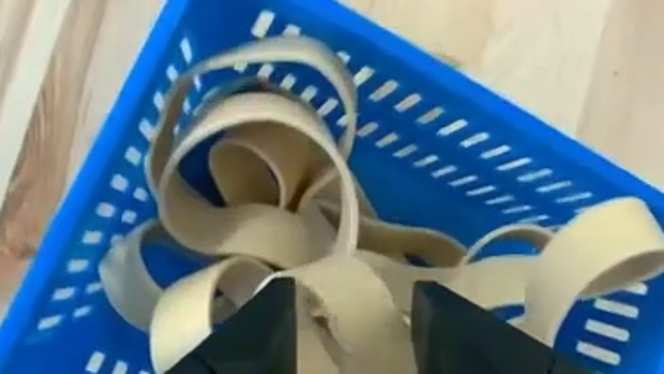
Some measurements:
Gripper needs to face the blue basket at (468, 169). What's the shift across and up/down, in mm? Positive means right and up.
40, 8
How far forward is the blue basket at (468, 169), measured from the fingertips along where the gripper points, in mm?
69
